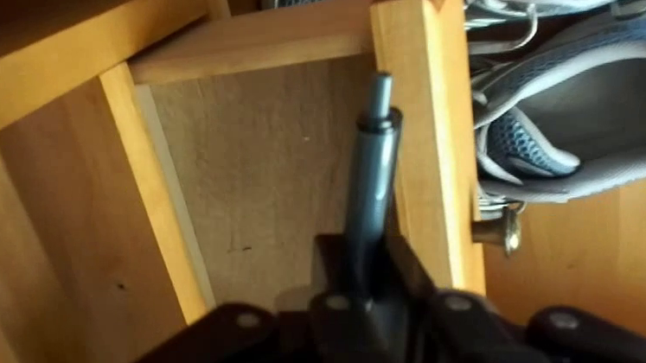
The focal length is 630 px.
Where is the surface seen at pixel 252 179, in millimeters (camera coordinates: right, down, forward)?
(-35, -1, 312)

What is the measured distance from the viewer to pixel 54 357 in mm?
109

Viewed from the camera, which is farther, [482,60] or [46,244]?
[482,60]

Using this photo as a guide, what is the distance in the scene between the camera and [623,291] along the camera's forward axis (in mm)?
472

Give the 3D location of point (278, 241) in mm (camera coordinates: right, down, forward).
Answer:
(-23, 31, 325)

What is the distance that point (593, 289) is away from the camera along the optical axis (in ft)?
1.567

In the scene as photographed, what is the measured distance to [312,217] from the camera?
1.023 ft

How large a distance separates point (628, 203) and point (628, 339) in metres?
0.350

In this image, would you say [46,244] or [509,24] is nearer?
[46,244]

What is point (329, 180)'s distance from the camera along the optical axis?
0.299 m

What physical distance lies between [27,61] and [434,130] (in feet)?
0.419

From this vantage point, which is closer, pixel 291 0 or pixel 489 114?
pixel 489 114

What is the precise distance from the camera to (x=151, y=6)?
245 mm

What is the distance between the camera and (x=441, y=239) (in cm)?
22.7

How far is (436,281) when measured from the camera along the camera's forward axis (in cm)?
23.5

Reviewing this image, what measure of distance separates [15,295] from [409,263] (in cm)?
8.8

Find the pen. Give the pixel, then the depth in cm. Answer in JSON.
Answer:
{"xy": [373, 164], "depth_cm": 14.9}

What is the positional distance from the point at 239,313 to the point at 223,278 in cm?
23.4
